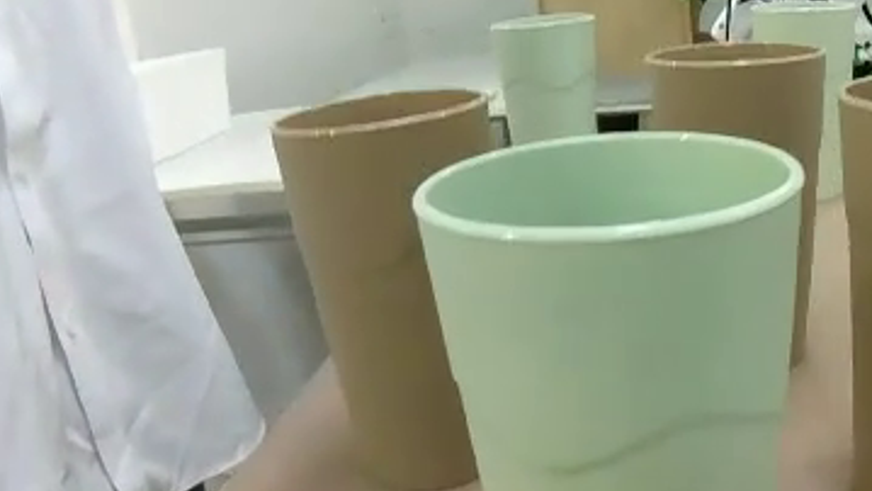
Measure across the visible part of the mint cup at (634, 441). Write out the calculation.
True size ≈ 7.1 cm
Opposite edges: (482, 475), (783, 408)
Size in the image = √((783 − 482)² + (475 − 408)²) = 308 px
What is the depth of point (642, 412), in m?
0.173
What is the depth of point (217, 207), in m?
1.099
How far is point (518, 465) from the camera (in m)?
0.189
